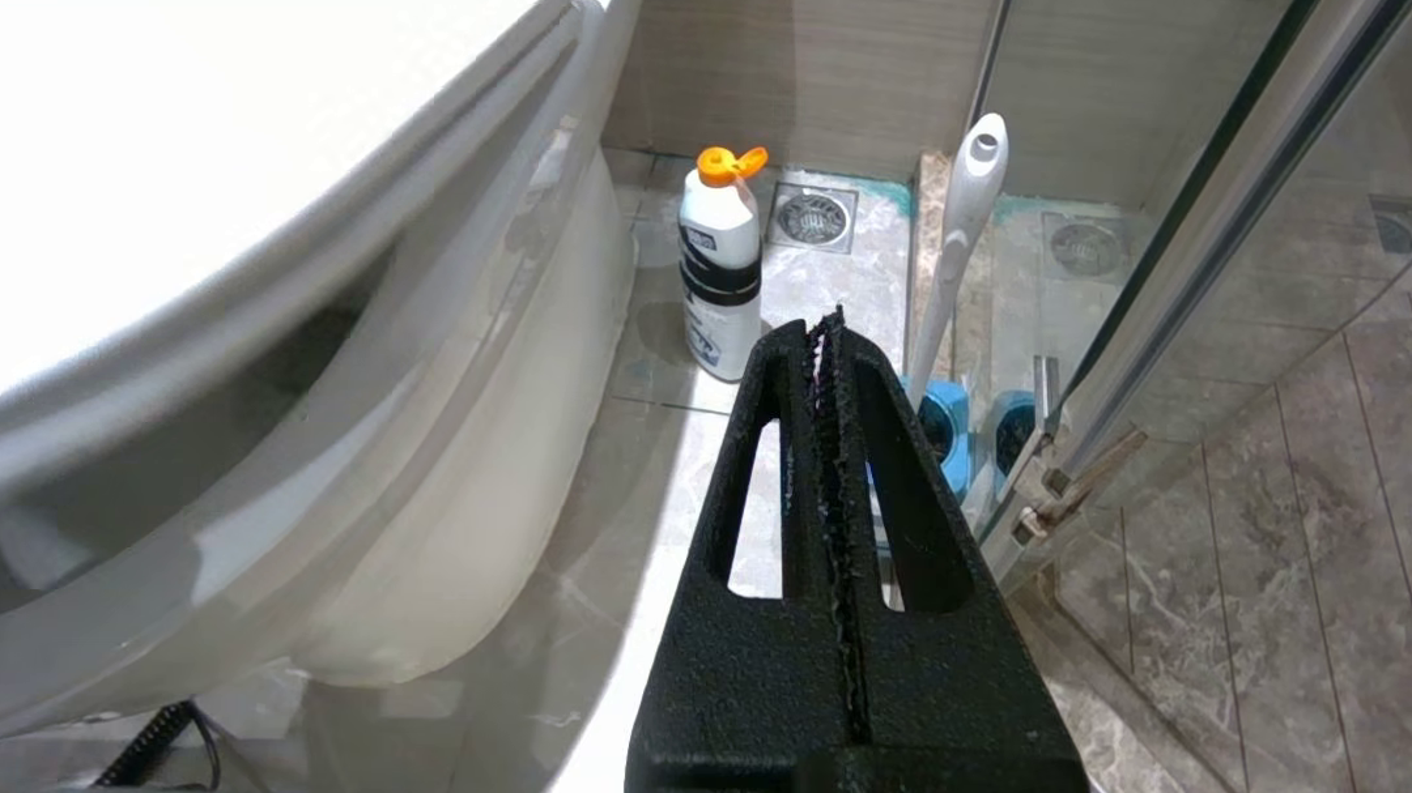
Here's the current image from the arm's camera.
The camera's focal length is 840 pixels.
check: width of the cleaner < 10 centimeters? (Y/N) Y
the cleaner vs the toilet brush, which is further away the cleaner
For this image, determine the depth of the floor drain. ~95.7 centimeters
